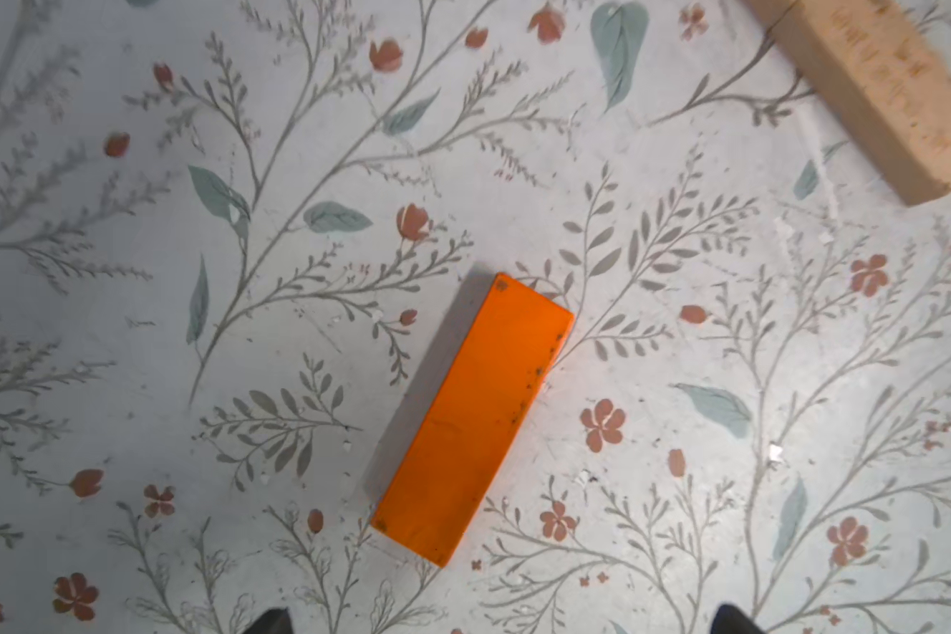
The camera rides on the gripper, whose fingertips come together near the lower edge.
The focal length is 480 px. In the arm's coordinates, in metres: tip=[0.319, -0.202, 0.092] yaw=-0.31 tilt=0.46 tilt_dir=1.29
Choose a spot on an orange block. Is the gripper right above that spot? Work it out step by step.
Orange block: pixel (518, 334)
Going straight down, the gripper lands at: (500, 508)
Error right in the image ≈ 0.006 m
Error up in the image ≈ 0.057 m
Image right, in the arm's axes = (cos(yaw), sin(yaw)) = (cos(-0.31), sin(-0.31)) = (0.952, -0.305)
Image up, in the arm's axes = (-sin(yaw), cos(yaw)) = (0.305, 0.952)
Move = error right · image right + error up · image up = 0.006 · (0.952, -0.305) + 0.057 · (0.305, 0.952) = (0.023, 0.052) m
New position = tip + move = (0.319, -0.202) + (0.023, 0.052) = (0.342, -0.150) m
Distance to move = √(0.023² + 0.052²) = 0.057 m
Lined up (within 0.02 m)? 0.057 ≥ 0.02, so no
